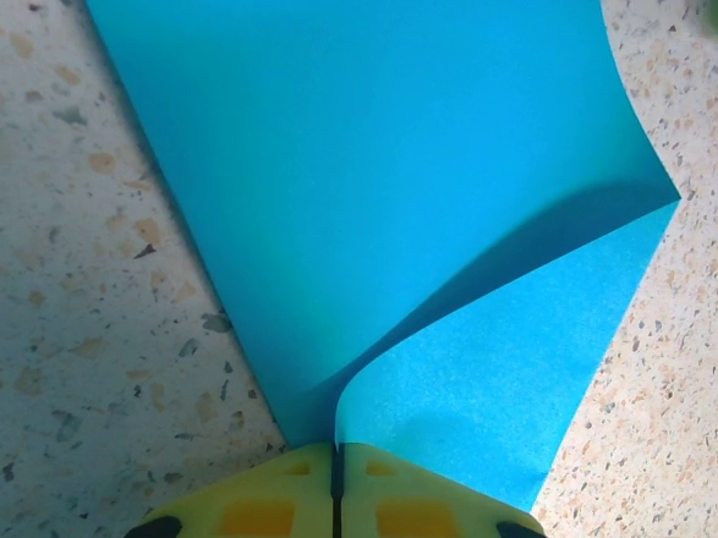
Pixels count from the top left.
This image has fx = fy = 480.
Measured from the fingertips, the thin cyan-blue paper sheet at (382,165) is 5.8 cm away.
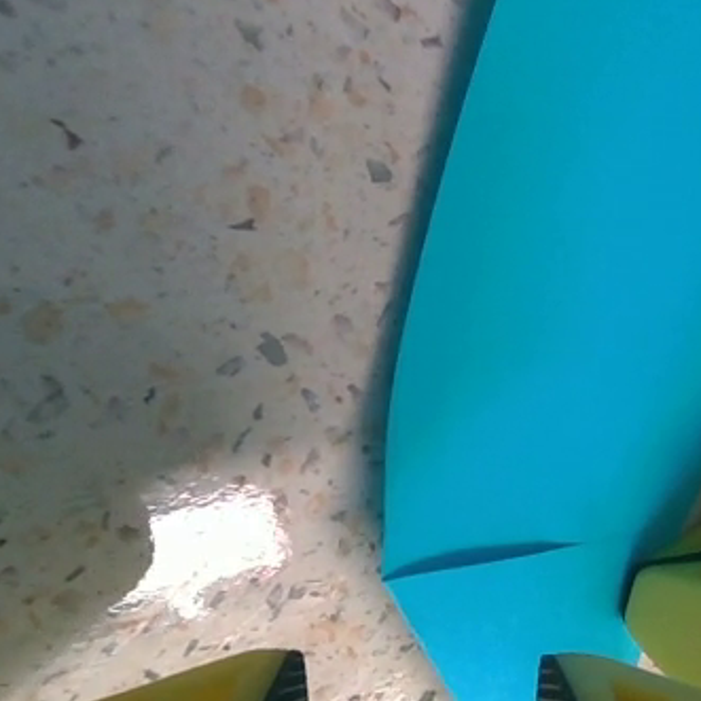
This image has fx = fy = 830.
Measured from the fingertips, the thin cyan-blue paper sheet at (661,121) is 9.8 cm away.
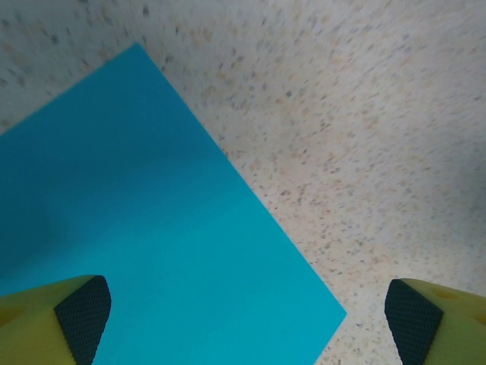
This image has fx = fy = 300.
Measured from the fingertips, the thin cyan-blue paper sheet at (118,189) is 6.4 cm away.
